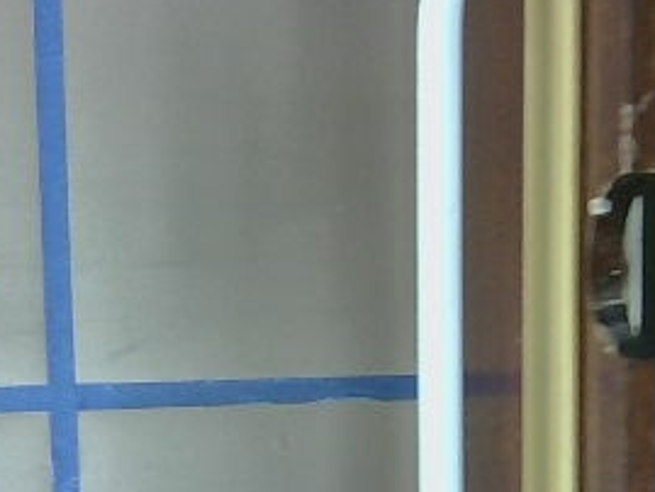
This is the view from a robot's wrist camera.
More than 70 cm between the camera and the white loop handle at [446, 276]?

No

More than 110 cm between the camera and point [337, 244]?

No

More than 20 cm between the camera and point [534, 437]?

Yes

